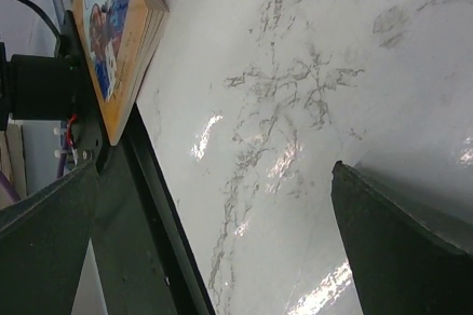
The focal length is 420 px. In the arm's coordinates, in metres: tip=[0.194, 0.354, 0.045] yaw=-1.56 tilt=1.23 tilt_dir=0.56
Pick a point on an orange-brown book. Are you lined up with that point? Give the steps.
Orange-brown book: pixel (119, 10)
Going straight down, the gripper lands at: (298, 171)
Error right in the image ≈ -0.180 m
Error up in the image ≈ 0.114 m
Image right, in the arm's axes = (cos(yaw), sin(yaw)) = (cos(-1.56), sin(-1.56)) = (0.011, -1.000)
Image up, in the arm's axes = (-sin(yaw), cos(yaw)) = (1.000, 0.011)
Move = error right × image right + error up × image up = -0.180 × (0.011, -1.000) + 0.114 × (1.000, 0.011) = (0.112, 0.181) m
Goal = tip + move = (0.194, 0.354) + (0.112, 0.181) = (0.306, 0.535) m
Distance to move = √(0.112² + 0.181²) = 0.213 m
Lined up (within 0.02 m)? 0.213 ≥ 0.02, so no
